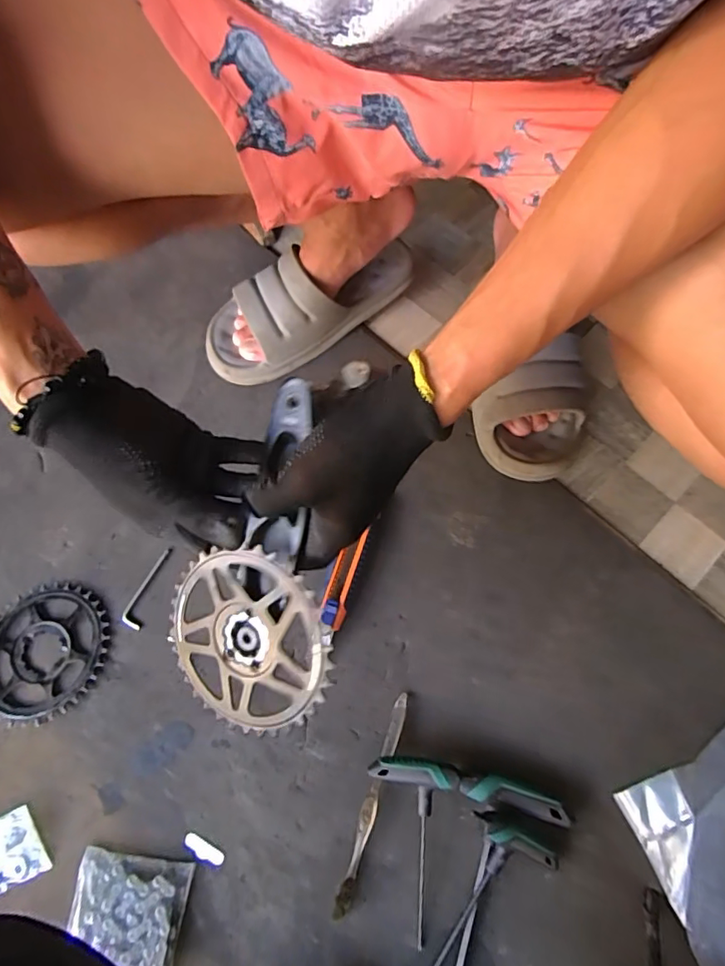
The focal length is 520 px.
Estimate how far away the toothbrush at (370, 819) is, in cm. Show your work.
Opposite edges: (405, 691), (337, 920)
True span parallel to the image plane: about 21.2 cm
Span in pixels = sqrt((405 - 337)^2 + (920 - 691)^2) = 239 px
Depth = focal length * true span / span in pixels = 520 * 21.2 / 239 = 46.1 cm
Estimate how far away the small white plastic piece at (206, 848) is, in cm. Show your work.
Opposite edges: (184, 838), (223, 864)
True span parallel to the image plane: about 4.1 cm
Span in pixels = sqrt((223 - 184)^2 + (864 - 838)^2) = 47 px
Depth = focal length * true span / span in pixels = 520 * 4.1 / 47 = 45.4 cm
